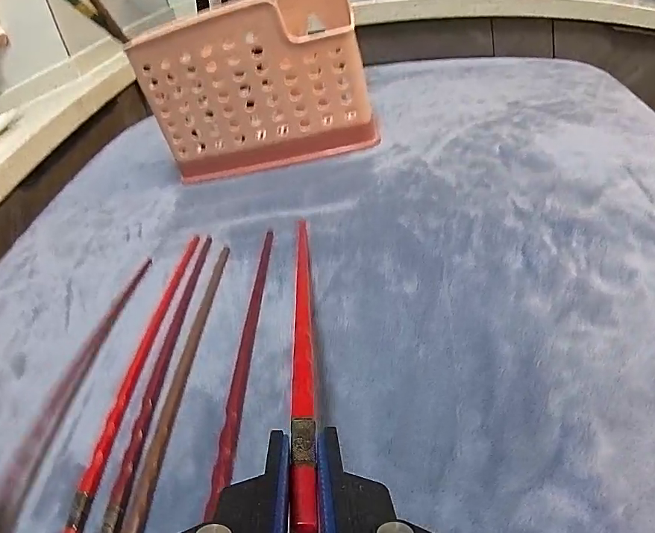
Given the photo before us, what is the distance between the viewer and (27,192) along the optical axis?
0.54m

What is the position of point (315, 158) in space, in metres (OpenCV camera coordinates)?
(-0.009, -0.092, 0.386)

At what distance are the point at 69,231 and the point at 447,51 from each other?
27.36 inches

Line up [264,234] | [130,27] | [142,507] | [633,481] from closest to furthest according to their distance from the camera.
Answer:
[633,481], [142,507], [264,234], [130,27]

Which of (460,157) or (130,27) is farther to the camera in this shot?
(130,27)

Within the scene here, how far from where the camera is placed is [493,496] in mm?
150

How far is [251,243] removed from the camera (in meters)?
0.31

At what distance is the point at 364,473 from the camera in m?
0.17

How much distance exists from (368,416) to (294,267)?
11.5 cm

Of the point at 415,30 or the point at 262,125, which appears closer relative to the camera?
the point at 262,125

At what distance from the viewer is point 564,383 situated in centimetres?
17.9

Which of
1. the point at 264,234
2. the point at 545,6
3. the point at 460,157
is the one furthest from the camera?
the point at 545,6

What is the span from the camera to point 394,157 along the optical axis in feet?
1.19

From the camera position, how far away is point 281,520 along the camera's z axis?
78 millimetres

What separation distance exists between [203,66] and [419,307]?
254 mm

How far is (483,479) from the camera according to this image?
0.514 feet

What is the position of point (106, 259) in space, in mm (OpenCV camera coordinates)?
(-178, -10, 346)

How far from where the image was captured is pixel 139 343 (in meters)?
0.26

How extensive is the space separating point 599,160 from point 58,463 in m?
0.42

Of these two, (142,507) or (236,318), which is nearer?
(142,507)

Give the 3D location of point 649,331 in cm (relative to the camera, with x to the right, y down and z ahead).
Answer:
(16.0, 2.6, 18.7)

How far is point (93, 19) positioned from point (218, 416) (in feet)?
1.08

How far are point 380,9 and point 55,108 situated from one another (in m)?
0.57
